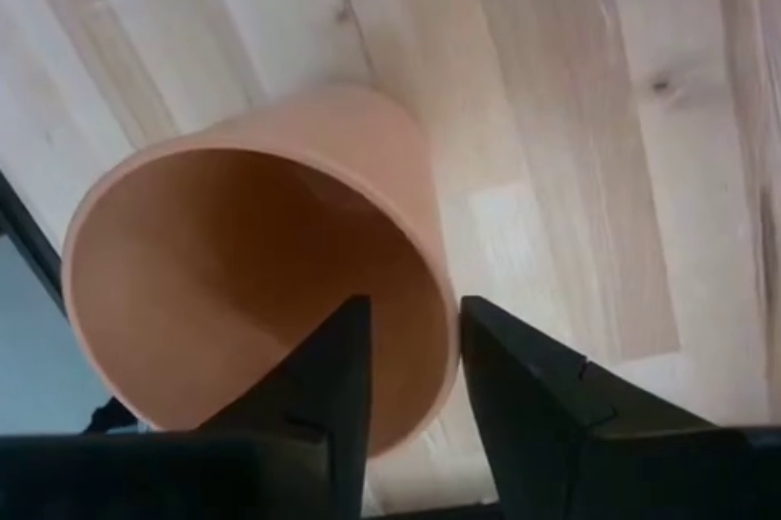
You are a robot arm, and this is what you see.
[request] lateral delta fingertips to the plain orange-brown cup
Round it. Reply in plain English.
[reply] From here, 5 cm left.
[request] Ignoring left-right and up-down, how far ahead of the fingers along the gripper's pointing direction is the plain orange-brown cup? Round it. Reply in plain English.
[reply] Looks like 8 cm.
